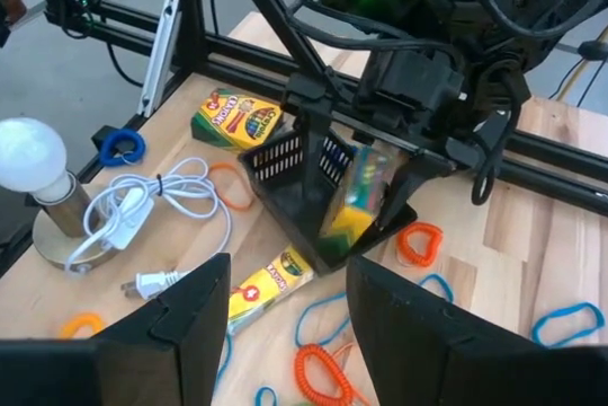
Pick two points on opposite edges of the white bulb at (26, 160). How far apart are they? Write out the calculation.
Physical span ≈ 5.6 cm
Edge pixels: (15, 190), (41, 123)
Span in pixels = sqrt((41 - 15)^2 + (190 - 123)^2) = 72 px
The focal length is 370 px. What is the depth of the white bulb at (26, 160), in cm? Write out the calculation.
Distance from the camera = focal length * physical span / span in pixels = 370 * 5.6 / 72 = 28.8 cm
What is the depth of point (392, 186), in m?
0.337
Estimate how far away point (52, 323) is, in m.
0.337
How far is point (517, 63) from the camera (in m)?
0.322
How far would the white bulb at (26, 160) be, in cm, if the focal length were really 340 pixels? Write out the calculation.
Distance from the camera = focal length * physical span / span in pixels = 340 * 5.6 / 72 = 26.4 cm
